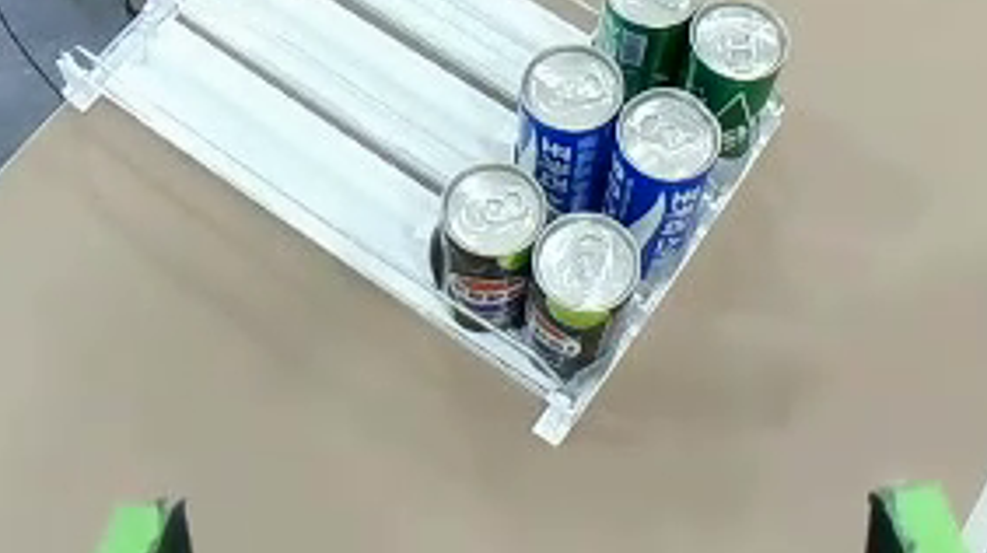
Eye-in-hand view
| depth reading for the dark can at (x=586, y=257) | 60 cm |
| the dark can at (x=586, y=257)_width | 4 cm |
| the black-grey can at (x=495, y=204) width, estimated | 4 cm |
